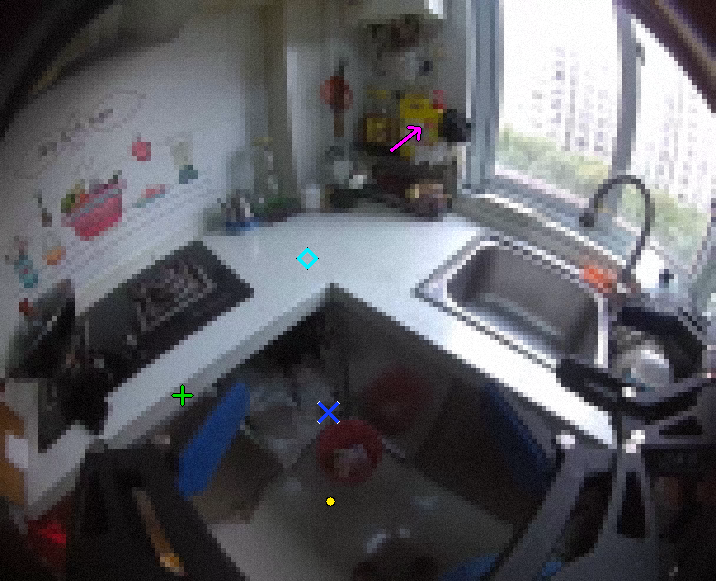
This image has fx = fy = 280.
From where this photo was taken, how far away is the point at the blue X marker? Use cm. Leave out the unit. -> 100.8
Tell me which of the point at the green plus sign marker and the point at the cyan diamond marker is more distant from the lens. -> point at the cyan diamond marker
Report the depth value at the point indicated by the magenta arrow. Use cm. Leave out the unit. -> 69.4
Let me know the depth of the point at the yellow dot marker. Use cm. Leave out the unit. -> 84.8
